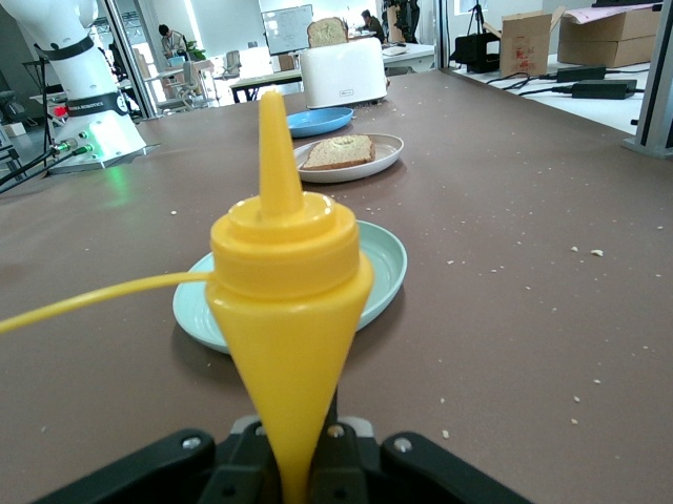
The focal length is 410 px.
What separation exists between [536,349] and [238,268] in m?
0.23

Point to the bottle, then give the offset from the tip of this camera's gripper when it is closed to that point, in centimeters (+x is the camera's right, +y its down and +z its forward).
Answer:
(289, 305), offset (-0.1, -4.8, -6.8)

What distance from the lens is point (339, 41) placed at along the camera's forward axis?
1112 millimetres

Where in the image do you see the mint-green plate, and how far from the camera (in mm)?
(388,264), 360 mm

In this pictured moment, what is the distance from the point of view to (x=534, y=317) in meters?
0.29

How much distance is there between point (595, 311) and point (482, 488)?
244 mm

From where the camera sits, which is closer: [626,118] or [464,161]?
[464,161]

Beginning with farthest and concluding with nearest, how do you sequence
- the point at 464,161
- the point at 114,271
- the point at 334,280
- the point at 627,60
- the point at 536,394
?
the point at 627,60, the point at 464,161, the point at 114,271, the point at 536,394, the point at 334,280

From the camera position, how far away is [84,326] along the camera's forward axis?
14.45 inches

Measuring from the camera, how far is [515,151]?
0.61 meters

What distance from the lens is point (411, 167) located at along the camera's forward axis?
2.016ft

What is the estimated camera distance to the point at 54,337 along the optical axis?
1.171 ft

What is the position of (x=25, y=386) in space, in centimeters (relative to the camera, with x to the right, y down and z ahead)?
(-23.7, 10.1, 30.5)

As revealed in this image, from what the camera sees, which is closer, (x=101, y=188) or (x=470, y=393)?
(x=470, y=393)

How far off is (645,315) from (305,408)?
27.3 centimetres

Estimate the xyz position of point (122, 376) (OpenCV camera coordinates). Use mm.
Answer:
(-161, 91, 300)

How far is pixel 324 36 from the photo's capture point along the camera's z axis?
111.6cm

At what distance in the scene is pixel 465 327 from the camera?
0.29 metres

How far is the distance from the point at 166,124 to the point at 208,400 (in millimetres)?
1354
